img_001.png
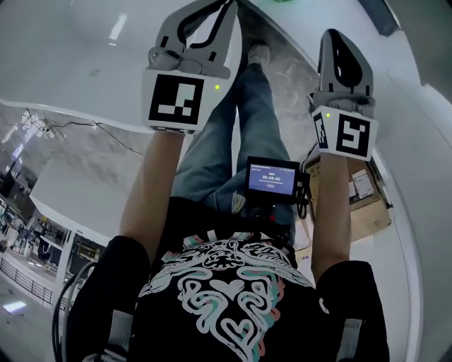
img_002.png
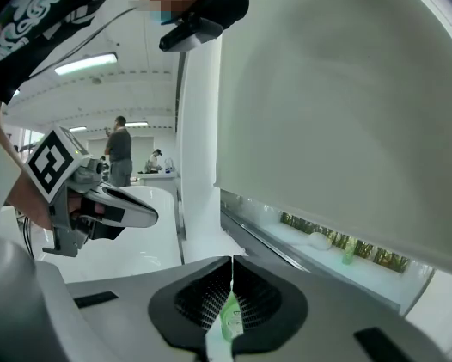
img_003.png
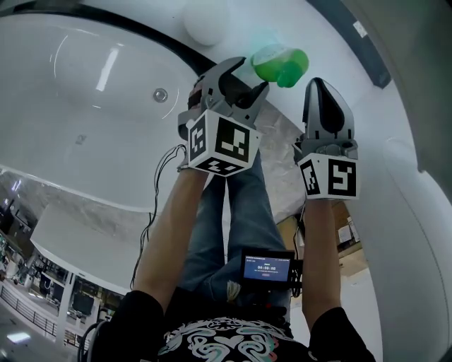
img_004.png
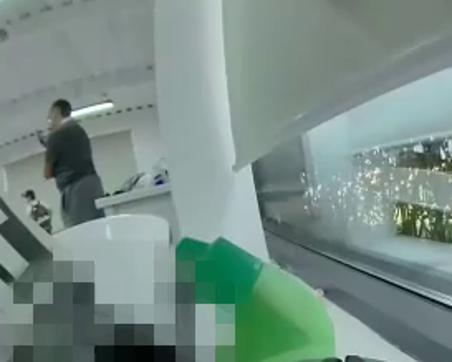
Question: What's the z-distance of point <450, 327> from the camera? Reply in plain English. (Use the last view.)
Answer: Its depth is about 19.0 centimetres.

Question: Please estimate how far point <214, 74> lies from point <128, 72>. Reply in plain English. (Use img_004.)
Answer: About 506.6 centimetres, straight-line.

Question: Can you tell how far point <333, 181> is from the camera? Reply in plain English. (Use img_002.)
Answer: Close to 17.6 centimetres.

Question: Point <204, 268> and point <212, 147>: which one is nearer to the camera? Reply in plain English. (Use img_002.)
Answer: Point <204, 268>, by the look of it.

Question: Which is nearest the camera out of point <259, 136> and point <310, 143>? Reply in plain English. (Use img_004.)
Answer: point <259, 136>

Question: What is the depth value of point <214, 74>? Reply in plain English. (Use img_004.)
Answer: Point <214, 74> sits about 72.4 centimetres away.

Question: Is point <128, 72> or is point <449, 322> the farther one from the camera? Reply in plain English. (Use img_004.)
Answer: Point <128, 72> is farther.

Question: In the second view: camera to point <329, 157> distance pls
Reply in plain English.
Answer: Roughly 18.2 centimetres.

